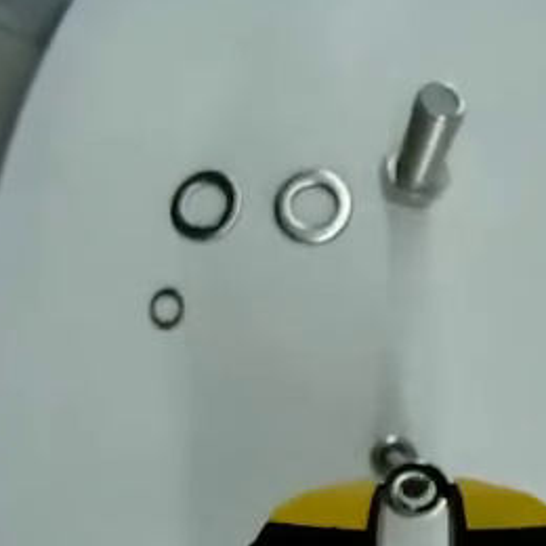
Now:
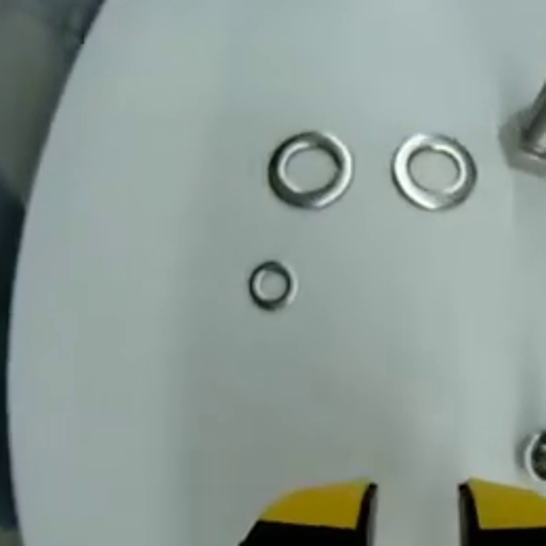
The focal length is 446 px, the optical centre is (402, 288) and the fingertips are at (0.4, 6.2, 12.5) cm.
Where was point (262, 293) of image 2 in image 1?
[161, 315]
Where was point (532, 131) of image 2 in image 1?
[404, 168]
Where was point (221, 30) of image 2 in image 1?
[145, 67]
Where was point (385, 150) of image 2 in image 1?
[271, 186]
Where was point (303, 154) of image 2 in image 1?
[201, 191]
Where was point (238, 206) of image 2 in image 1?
[143, 237]
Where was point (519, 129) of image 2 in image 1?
[393, 166]
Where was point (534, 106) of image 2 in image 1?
[401, 145]
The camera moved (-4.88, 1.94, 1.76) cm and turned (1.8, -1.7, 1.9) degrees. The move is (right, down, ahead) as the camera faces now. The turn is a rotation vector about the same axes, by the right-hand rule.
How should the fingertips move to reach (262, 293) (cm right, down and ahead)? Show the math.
Same point in image 1: (161, 315)
Lens distortion: too large to triangulate
Depth: about 16.3 cm
Right of the camera: about -5.3 cm
Down from the camera: about 0.2 cm
Offset = (right, down, depth) - fingertips = (-5.3, 0.2, 16.3) - (0.4, 6.2, 12.5) = (-5.7, -6.0, 3.8) cm
Between the fingers? no
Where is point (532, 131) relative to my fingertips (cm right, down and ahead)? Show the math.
Same point in image 1: (404, 168)
Lens distortion: too large to triangulate
Depth: about 17.2 cm
Right of the camera: about 5.4 cm
Down from the camera: about -6.5 cm
Offset = (right, down, depth) - fingertips = (5.4, -6.5, 17.2) - (0.4, 6.2, 12.5) = (5.0, -12.7, 4.7) cm
Between the fingers? no
